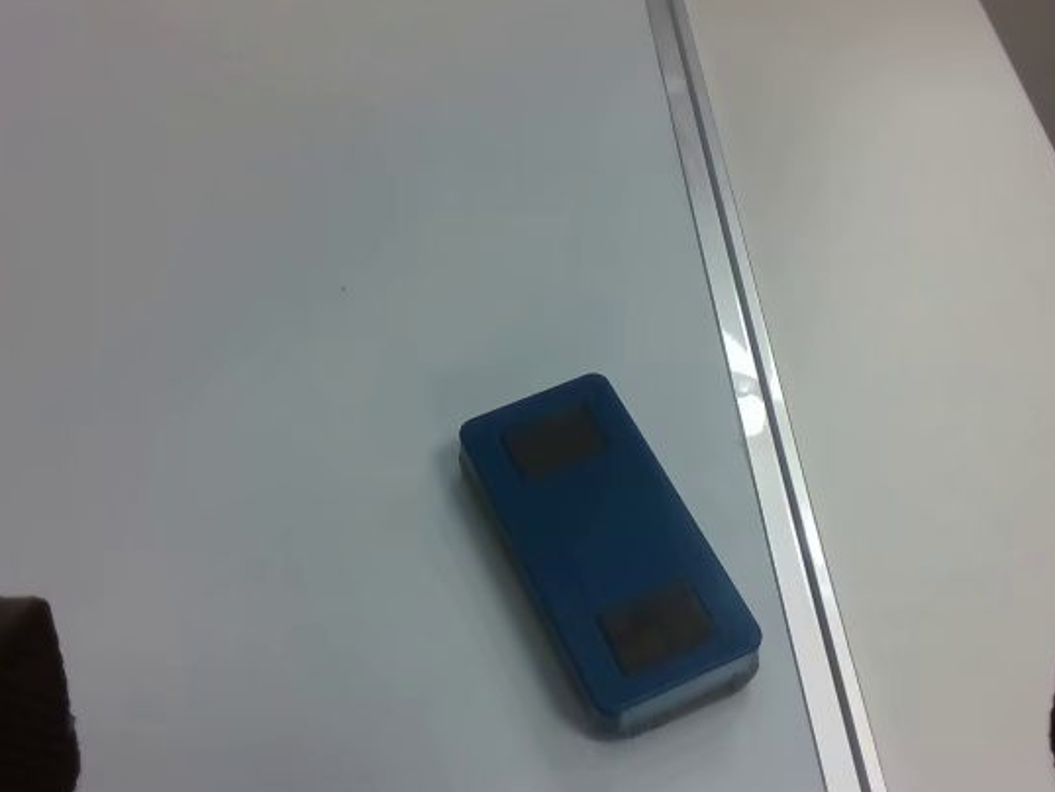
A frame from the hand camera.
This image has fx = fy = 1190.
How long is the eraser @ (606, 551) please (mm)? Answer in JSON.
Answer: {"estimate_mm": 112}
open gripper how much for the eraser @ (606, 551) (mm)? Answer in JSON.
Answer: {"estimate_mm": 57}
